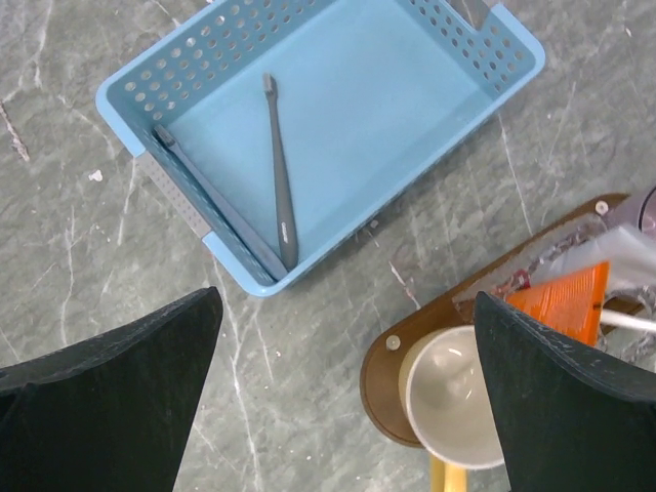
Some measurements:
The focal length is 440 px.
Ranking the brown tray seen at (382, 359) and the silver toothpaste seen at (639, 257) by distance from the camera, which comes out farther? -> That's the brown tray.
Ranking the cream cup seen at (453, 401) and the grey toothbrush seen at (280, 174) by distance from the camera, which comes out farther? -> That's the grey toothbrush.
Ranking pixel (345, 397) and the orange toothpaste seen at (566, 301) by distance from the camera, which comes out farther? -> That's pixel (345, 397).
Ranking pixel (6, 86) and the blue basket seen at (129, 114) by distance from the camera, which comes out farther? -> That's pixel (6, 86).
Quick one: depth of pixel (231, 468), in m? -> Roughly 0.373 m.
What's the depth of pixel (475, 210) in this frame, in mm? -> Somewhere near 400 mm.
